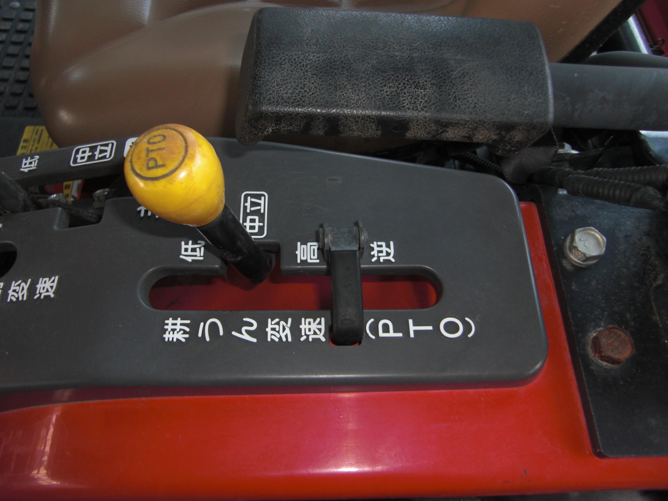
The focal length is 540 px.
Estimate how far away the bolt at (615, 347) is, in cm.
27.5
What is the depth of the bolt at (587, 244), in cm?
30.0
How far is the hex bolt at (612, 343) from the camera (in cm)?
27.5
